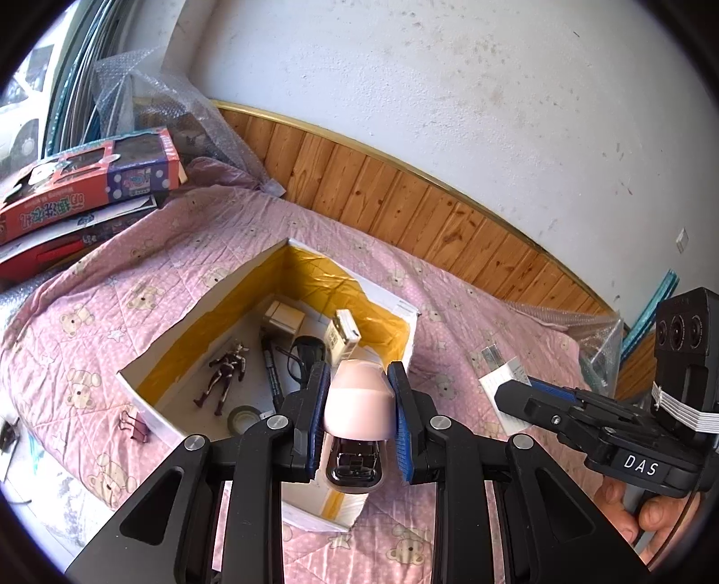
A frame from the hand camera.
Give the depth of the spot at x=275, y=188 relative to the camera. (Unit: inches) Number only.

29.2

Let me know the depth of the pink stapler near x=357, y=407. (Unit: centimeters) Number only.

8.2

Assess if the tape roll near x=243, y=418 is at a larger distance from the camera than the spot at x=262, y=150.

no

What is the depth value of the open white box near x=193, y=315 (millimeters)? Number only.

254

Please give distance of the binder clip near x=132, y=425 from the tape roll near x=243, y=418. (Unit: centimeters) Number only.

14.2

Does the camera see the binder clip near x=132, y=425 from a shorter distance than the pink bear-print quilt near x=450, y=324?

yes

